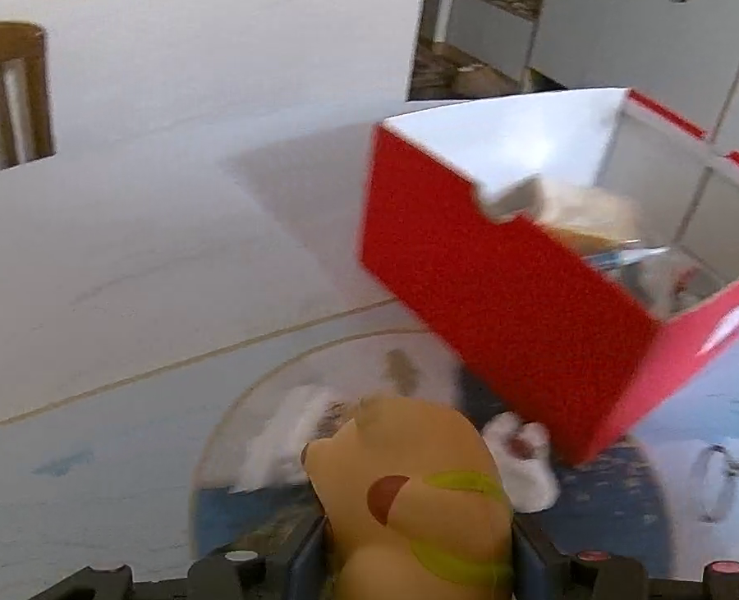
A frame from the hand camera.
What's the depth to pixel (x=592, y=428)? about 28.5 cm
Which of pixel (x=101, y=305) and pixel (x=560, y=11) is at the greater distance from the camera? pixel (x=560, y=11)
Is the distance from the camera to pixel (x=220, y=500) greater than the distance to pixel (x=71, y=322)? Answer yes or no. no
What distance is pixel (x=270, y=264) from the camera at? about 40.9 cm
